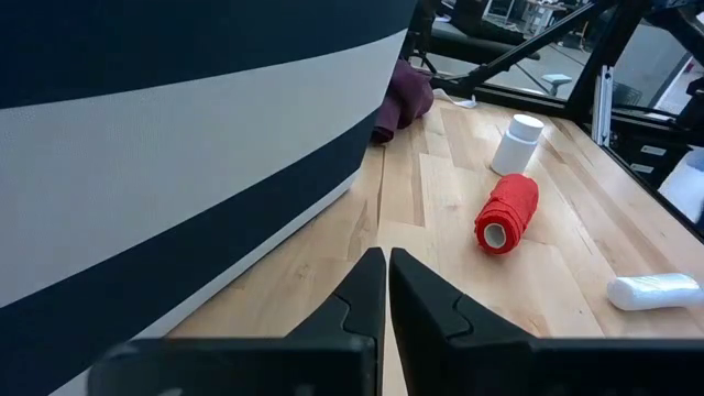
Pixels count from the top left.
Operator: Suppose a robot drags the white bottle seen at x=517, y=143 a little to the left. Relative to the image, is that toward the centre or away from the centre?
(1) toward the centre (2) away from the centre
Robot: 1
Operator: If an object sitting exactly at the photo's centre swapped places with the white bottle seen at x=517, y=143, which way would the white bottle seen at x=517, y=143 move, left or right?
(1) right (2) left
Robot: 2
